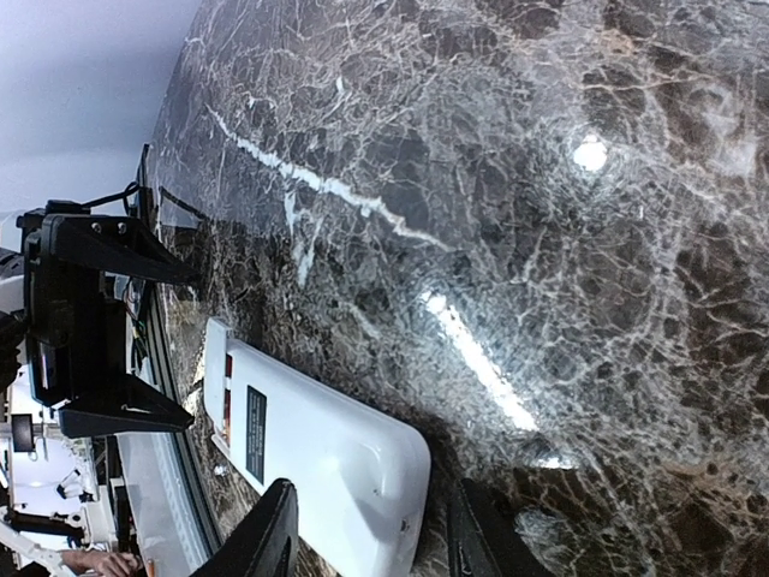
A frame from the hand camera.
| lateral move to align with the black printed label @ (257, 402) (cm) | 4.3 left |
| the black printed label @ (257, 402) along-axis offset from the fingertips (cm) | 5.0 |
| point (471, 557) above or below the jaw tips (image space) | below |
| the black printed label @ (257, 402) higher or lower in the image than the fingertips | higher |
